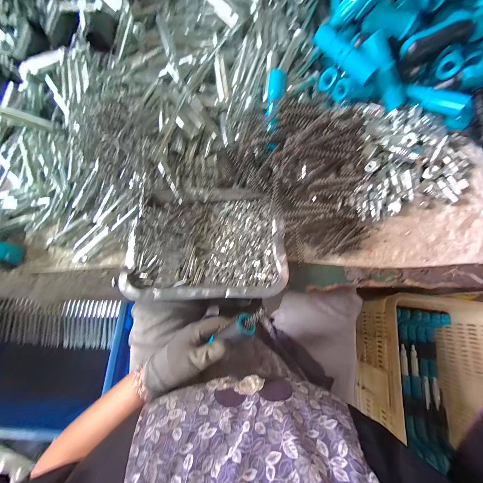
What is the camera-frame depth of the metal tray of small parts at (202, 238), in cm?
34.8
